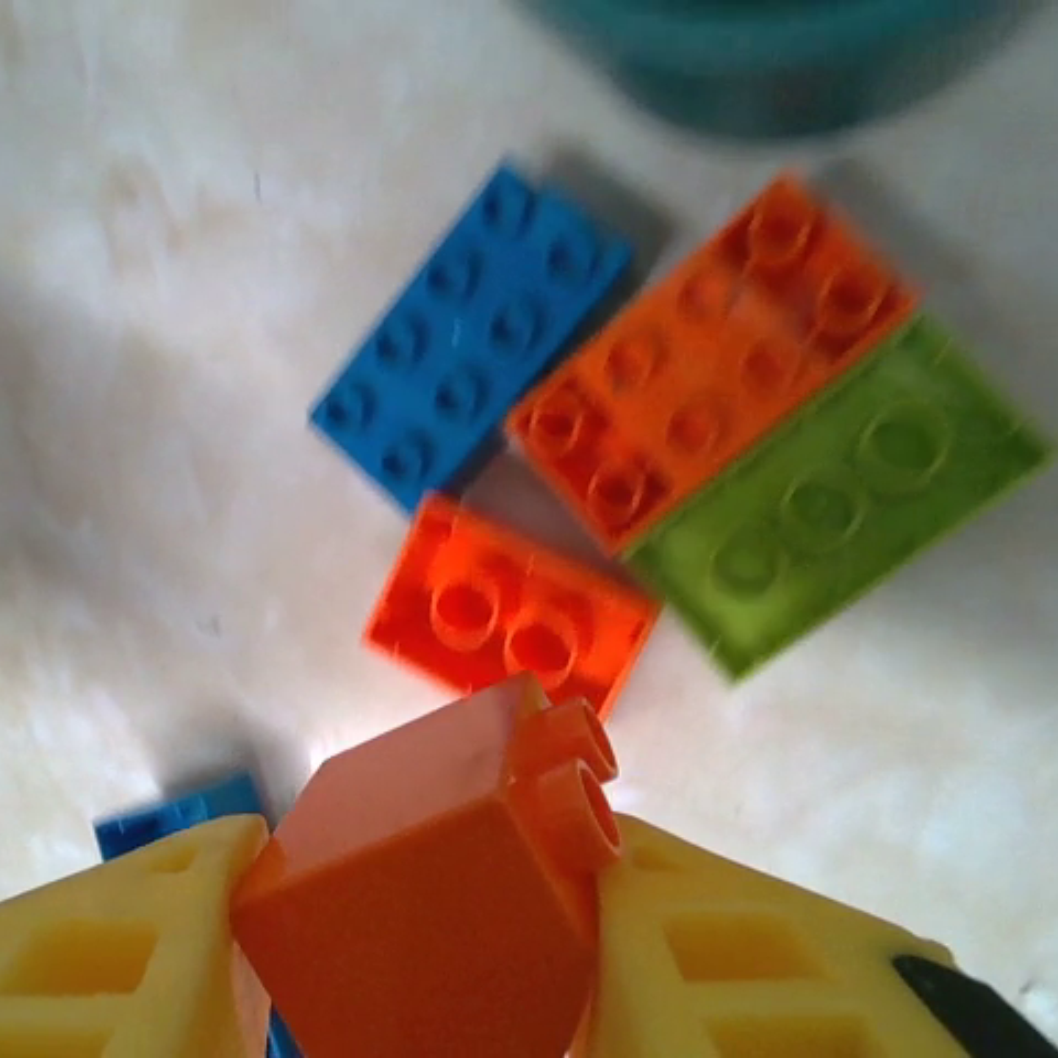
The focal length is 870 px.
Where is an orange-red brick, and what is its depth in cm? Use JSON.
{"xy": [435, 871], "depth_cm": 7.5}
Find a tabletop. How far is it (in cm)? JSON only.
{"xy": [27, 331], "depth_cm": 22.6}
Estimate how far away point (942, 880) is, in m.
0.154
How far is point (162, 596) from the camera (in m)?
0.213
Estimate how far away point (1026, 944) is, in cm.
15.0
